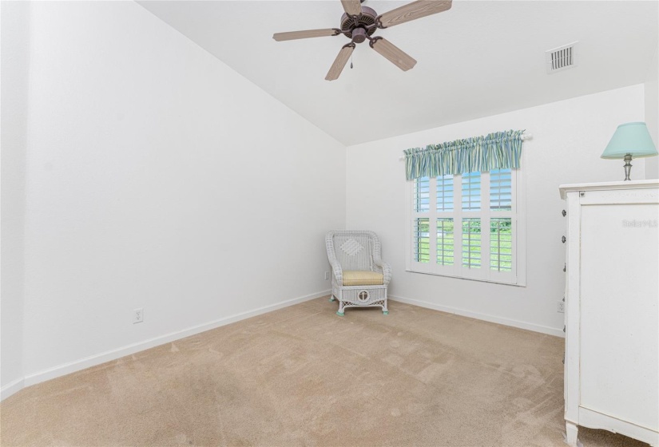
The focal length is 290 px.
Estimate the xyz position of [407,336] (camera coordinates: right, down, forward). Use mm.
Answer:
(766, 1106, 2844)

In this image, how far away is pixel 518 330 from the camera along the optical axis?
3.03 m

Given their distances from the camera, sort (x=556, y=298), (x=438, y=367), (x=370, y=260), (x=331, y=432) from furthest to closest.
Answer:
(x=370, y=260) → (x=556, y=298) → (x=438, y=367) → (x=331, y=432)

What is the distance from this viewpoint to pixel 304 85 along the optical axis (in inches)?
131

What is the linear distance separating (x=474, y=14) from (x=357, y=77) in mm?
1180

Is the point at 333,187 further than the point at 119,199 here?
Yes

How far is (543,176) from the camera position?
2973 mm

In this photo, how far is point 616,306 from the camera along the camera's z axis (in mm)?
1358

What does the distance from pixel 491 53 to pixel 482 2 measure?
0.51m

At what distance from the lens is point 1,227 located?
180 centimetres

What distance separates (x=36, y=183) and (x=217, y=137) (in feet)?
4.93

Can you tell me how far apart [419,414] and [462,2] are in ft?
9.00

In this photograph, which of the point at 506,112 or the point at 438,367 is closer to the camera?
the point at 438,367

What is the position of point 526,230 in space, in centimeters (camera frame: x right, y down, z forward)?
(208, 7, 306)

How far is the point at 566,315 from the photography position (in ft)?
4.83

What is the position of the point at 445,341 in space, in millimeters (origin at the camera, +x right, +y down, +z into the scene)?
(1091, 1110, 2736)

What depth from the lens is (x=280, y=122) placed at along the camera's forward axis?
373 centimetres

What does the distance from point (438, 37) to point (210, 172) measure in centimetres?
243

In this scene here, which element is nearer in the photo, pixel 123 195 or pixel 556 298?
pixel 123 195

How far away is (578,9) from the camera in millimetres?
1951

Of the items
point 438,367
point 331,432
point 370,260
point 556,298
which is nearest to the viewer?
point 331,432

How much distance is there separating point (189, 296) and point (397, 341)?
2.05 meters

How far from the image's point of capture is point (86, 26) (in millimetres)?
2205
